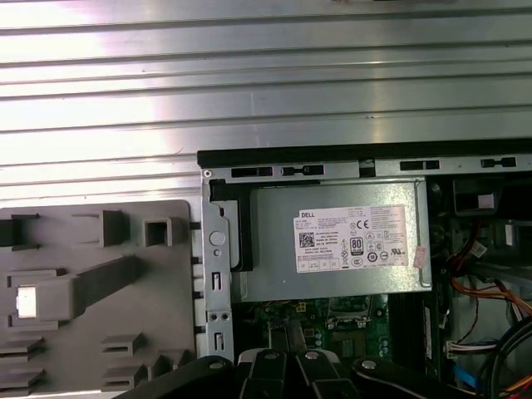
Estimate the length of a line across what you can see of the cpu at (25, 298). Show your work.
True size ≈ 3.5 cm
Endpoints: (25, 285), (26, 317)
Size in the image = sqrt((26 - 25)^2 + (317 - 285)^2) = 32 px
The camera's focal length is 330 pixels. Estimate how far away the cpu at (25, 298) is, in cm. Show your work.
Depth = focal length * true size / size in the image = 330 * 3.5 / 32 = 36.1 cm
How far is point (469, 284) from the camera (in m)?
0.34
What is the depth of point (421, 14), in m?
0.40
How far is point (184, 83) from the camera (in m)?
0.39
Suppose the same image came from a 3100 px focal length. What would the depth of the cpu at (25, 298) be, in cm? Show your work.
Depth = focal length * true size / size in the image = 3100 * 3.5 / 32 = 339.1 cm
